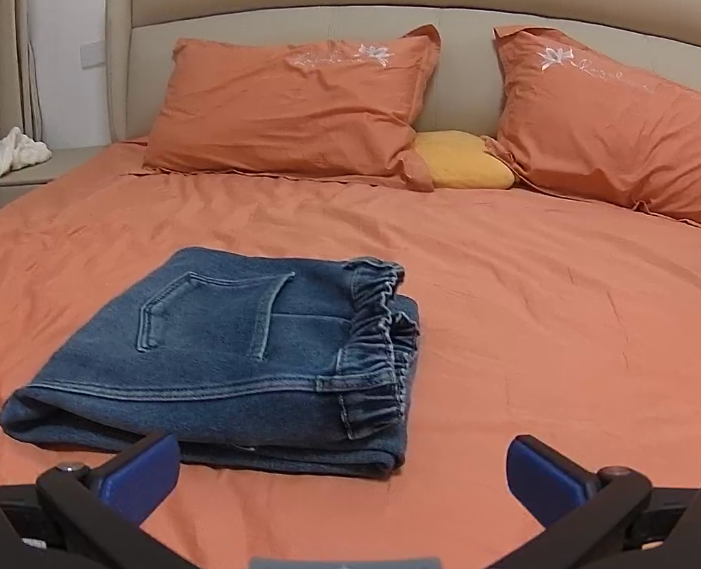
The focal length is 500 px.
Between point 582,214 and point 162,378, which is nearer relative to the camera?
point 162,378

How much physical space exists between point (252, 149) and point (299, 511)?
0.86m

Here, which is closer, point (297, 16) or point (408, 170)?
point (408, 170)

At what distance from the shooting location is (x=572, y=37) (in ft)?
3.44

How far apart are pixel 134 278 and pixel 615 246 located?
73.9 cm

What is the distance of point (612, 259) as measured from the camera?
0.72 metres

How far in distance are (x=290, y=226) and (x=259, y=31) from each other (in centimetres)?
71.5

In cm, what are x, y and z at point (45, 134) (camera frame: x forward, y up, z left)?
(160.4, 57.4, 112.9)

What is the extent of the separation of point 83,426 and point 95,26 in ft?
4.99

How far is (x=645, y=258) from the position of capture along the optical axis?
2.423 feet

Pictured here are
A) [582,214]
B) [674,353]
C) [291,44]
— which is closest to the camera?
[674,353]

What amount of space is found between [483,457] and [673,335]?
343mm

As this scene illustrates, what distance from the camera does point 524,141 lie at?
3.344 feet

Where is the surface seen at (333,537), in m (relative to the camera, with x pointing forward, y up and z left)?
(0.336, -0.181, 0.013)

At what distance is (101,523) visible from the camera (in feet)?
0.22

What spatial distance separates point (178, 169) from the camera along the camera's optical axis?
3.666 ft

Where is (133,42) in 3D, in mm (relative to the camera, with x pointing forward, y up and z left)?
(1308, 731, 642)

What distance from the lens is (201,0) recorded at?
1227mm

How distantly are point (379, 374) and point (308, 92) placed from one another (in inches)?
32.28

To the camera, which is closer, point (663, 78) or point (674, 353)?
point (674, 353)

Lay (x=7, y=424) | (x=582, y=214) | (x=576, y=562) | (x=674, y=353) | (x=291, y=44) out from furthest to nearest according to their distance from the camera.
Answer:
(x=291, y=44) > (x=582, y=214) > (x=674, y=353) > (x=7, y=424) > (x=576, y=562)

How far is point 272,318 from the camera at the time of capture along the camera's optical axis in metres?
0.47

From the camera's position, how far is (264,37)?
47.83 inches
